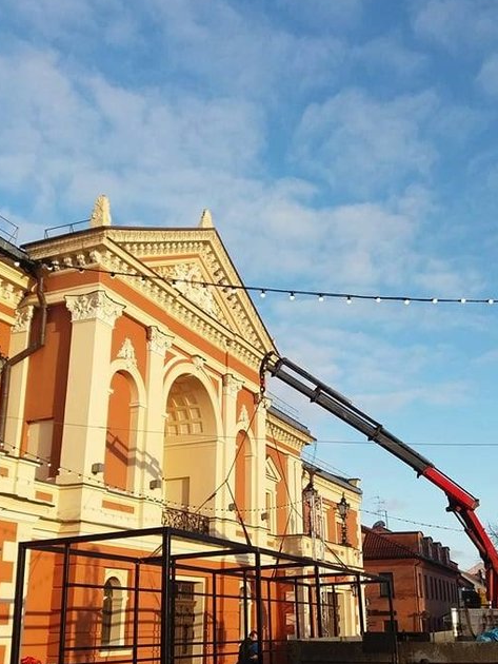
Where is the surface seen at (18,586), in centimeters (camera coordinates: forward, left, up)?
(946, 289, -319)

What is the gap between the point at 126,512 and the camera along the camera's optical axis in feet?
59.9

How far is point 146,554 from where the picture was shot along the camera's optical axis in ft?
60.6

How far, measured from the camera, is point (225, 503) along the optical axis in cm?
2292

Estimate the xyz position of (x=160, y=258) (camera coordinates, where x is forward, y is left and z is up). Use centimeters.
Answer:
(2130, 245, 202)

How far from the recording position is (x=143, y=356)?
20.2 metres

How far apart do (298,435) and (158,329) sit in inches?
551

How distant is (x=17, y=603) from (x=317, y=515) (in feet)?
88.9

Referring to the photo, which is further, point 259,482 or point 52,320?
point 259,482

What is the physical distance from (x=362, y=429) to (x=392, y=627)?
10.7 metres

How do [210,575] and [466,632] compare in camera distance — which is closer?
[466,632]

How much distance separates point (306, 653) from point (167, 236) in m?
15.0

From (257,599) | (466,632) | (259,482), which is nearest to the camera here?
(257,599)

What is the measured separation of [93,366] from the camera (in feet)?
58.8

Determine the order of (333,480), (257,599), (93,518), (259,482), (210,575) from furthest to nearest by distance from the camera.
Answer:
(333,480) → (259,482) → (210,575) → (93,518) → (257,599)

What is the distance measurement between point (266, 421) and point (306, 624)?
7725 mm

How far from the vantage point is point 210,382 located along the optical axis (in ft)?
75.9

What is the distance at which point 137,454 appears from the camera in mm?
19311

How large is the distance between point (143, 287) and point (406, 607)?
37.7 metres

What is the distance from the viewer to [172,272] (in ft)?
71.5

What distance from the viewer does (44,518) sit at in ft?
52.9

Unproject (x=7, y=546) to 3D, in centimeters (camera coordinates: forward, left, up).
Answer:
(1467, 467, -415)

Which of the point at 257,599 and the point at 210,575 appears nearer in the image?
the point at 257,599
